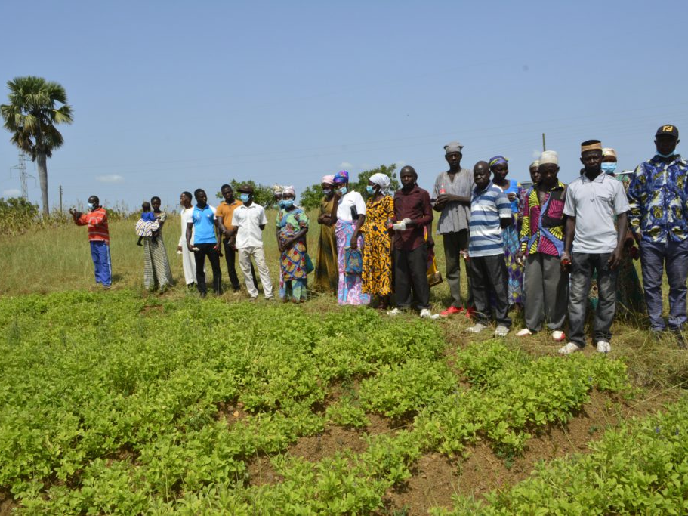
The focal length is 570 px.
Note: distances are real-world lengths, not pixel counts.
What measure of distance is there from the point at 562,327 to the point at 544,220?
4.01 feet

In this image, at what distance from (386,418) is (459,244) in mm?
3055

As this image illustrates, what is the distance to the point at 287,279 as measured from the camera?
29.0 feet

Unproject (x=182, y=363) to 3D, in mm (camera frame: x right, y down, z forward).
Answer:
(-1596, 1036, 5619)

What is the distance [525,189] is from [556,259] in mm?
1512

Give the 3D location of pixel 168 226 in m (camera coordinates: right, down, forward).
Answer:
(-6.50, -1.17, 21.00)

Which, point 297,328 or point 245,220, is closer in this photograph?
point 297,328

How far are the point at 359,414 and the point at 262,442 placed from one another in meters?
0.85

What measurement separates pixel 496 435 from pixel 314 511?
4.95 feet

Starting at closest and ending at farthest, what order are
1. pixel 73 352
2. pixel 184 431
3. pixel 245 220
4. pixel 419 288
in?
pixel 184 431 → pixel 73 352 → pixel 419 288 → pixel 245 220

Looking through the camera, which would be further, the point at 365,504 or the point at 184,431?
the point at 184,431

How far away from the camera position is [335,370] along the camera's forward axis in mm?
5347

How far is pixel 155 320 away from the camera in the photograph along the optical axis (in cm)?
782

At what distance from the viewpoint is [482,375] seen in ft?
17.0

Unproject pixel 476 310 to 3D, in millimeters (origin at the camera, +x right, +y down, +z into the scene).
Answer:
(1607, 644, 7018)

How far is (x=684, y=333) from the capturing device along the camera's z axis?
551 cm

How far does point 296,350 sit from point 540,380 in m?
2.43

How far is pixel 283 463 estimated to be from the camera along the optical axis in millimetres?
3874

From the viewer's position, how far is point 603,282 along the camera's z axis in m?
5.65

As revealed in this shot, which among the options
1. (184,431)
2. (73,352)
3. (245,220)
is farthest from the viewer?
(245,220)

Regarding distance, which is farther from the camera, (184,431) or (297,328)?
(297,328)

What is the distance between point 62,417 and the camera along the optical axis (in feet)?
14.5

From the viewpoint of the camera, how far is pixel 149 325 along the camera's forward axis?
751cm
